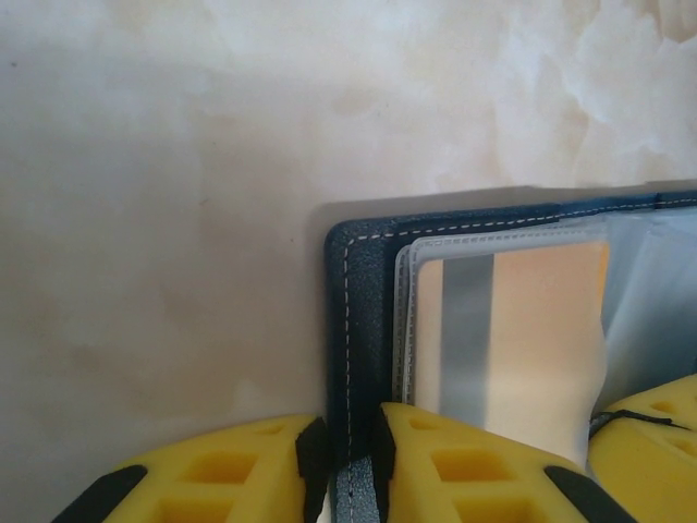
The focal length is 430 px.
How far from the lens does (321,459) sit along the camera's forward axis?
8.7 centimetres

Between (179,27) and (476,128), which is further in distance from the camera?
(476,128)

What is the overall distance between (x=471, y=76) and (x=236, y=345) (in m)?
0.072

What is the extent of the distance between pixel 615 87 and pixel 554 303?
0.058 meters

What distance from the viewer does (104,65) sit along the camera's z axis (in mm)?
61

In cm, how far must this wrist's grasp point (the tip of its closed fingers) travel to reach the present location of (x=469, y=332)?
3.4

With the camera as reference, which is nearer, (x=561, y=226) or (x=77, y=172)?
(x=77, y=172)

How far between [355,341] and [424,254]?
0.074 ft

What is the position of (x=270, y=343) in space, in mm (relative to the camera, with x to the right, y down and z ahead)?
(-14, 15, 82)

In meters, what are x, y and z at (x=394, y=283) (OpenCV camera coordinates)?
(0.011, 0.004, 0.087)

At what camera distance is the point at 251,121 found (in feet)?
0.236

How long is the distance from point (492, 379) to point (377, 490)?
0.037m

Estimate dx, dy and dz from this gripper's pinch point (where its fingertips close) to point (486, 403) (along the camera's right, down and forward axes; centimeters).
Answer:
(3.4, -0.1, 1.0)

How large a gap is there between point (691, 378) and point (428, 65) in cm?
11.8

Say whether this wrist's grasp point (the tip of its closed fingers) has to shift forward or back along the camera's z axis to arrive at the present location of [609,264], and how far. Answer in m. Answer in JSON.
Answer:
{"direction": "forward", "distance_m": 0.025}

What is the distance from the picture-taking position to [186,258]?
0.072 metres

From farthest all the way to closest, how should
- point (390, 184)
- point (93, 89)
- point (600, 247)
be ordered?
point (600, 247) > point (390, 184) > point (93, 89)

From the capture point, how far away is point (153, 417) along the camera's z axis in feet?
0.247

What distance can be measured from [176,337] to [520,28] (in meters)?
0.094

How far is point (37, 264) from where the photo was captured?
6.3cm

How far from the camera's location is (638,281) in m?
0.127

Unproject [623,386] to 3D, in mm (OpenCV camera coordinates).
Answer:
(90, 38, 135)

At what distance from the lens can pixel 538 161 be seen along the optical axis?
0.102 metres

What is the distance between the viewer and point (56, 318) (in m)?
0.066

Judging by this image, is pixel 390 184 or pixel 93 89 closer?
pixel 93 89

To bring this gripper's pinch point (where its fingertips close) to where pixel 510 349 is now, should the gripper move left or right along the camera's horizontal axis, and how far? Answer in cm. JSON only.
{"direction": "right", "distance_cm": 4.0}

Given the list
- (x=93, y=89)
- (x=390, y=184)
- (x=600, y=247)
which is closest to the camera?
(x=93, y=89)
